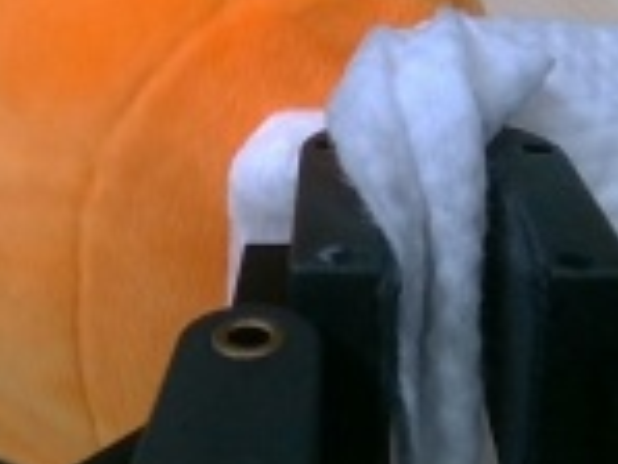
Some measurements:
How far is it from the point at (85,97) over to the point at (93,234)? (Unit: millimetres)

26 mm.

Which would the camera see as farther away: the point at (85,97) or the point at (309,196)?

The point at (85,97).

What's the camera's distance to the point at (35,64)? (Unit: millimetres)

123 mm.

